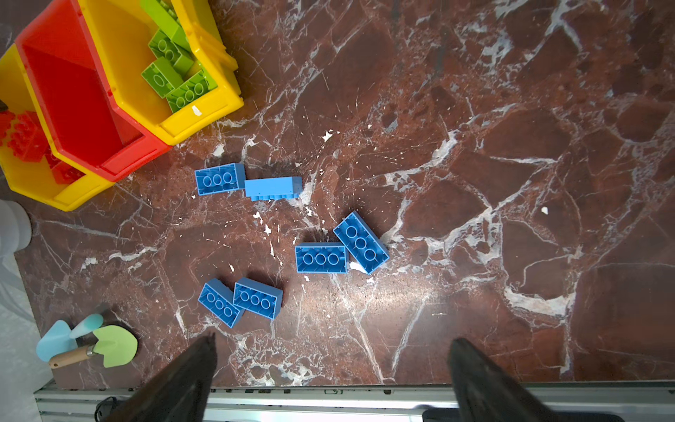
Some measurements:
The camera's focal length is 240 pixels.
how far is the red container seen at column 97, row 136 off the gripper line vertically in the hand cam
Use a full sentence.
The up/down move of the end effector in its own frame that lines it up with the red container seen at column 97, row 136 is 2.5 cm up.
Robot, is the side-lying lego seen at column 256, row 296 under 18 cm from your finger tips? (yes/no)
no
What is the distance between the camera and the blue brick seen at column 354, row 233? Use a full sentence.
The depth of the blue brick seen at column 354, row 233 is 28.1 cm.
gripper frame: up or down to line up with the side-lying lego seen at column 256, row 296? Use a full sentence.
To aim directly at the side-lying lego seen at column 256, row 296, the end effector must shift, in its own frame, down.
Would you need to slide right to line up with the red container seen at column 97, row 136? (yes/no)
no
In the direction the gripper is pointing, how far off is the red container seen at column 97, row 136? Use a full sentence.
Measured along the approach axis, the fingertips are short of the red container seen at column 97, row 136 by 29.5 cm.
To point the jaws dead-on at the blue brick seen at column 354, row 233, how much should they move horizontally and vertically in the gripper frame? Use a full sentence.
Aligning the claw with the blue brick seen at column 354, row 233 in the end effector's frame takes 3.4 cm to the right and 6.0 cm down.
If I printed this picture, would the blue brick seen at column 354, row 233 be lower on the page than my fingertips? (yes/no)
No.
